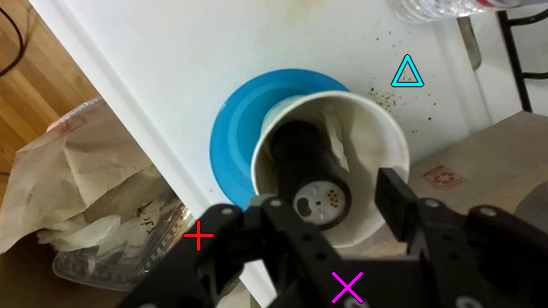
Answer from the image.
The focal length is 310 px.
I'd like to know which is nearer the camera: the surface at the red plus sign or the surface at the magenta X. the surface at the magenta X
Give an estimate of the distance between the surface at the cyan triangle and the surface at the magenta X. 24.4cm
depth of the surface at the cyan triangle 27.2cm
